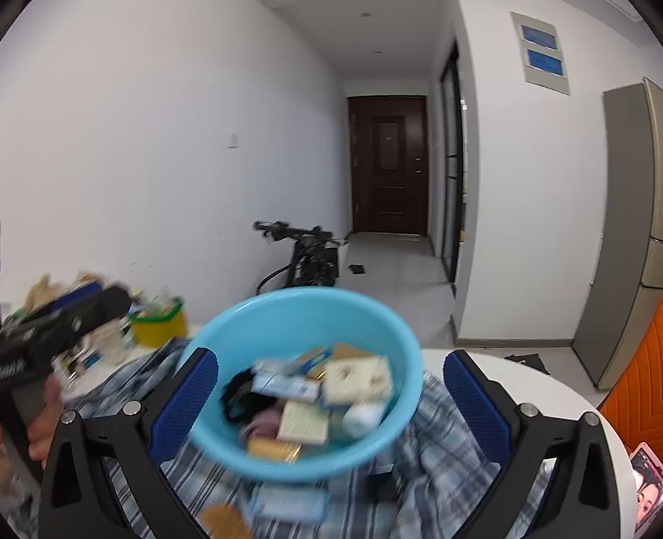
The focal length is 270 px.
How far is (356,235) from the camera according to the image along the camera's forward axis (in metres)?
4.176

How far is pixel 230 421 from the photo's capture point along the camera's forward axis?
30.1 cm

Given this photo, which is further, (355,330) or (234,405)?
(355,330)

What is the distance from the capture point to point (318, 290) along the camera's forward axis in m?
0.435

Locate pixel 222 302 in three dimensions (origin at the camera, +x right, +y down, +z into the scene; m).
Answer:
(-0.554, 0.167, 1.278)

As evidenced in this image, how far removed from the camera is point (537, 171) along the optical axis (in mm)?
1060

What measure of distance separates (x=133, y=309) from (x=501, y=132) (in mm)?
1656

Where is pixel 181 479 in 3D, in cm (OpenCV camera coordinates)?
(-19.8, 27.6, 22.9)

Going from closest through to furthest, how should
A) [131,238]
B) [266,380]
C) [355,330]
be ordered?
[266,380] → [355,330] → [131,238]

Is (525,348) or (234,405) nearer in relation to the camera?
(234,405)

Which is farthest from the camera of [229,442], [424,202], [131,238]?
[424,202]

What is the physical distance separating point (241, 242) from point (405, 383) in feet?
4.353

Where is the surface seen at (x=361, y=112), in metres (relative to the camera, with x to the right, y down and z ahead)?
(0.453, -2.369, 3.548)

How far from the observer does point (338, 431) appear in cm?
28.2

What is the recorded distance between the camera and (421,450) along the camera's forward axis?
0.894 feet

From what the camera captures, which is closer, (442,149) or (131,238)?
(131,238)

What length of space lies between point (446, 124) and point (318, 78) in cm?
145.5

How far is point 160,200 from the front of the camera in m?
0.844

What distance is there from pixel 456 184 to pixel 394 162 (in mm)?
1706

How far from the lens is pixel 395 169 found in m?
3.756

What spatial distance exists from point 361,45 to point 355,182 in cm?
215.0

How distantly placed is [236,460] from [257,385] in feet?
0.427

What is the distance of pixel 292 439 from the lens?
263mm
